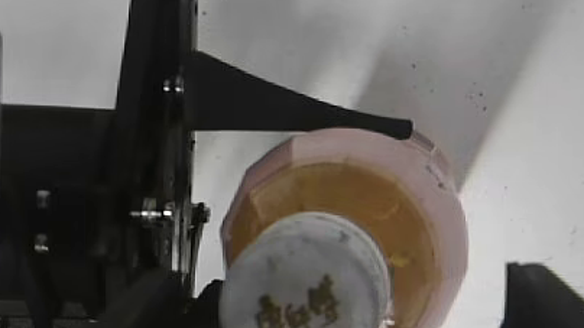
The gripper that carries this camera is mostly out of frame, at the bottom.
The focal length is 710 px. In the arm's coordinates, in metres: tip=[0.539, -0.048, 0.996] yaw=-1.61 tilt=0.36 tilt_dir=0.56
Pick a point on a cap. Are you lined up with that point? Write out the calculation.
Cap: pixel (307, 301)
Where the gripper would land: (345, 319)
Error right in the image ≈ -0.006 m
Error up in the image ≈ 0.003 m
Image right, in the arm's axes = (cos(yaw), sin(yaw)) = (cos(-1.61), sin(-1.61)) = (-0.039, -0.999)
Image up, in the arm's axes = (-sin(yaw), cos(yaw)) = (0.999, -0.039)
Move = error right * image right + error up * image up = -0.006 * (-0.039, -0.999) + 0.003 * (0.999, -0.039) = (0.003, 0.006) m
Target = tip + move = (0.539, -0.048) + (0.003, 0.006) = (0.542, -0.042) m
Length of the move = sqrt(0.003^2 + 0.006^2) = 0.007 m
Lined up (within 0.02 m)? 0.007 < 0.02, so yes
